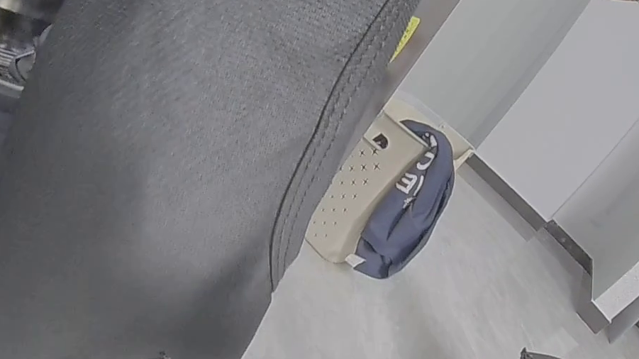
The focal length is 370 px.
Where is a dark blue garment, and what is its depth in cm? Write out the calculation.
Pixel: (402, 223)
Edge pixels: (383, 278), (437, 131)
Size in pixels = sqrt((437 - 383)^2 + (278 - 131)^2) = 157 px
True size: about 30.5 cm
Depth = focal length * true size / size in pixels = 370 * 30.5 / 157 = 71.9 cm
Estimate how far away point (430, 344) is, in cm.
78.8
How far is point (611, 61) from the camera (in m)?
1.927
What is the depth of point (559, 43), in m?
2.102
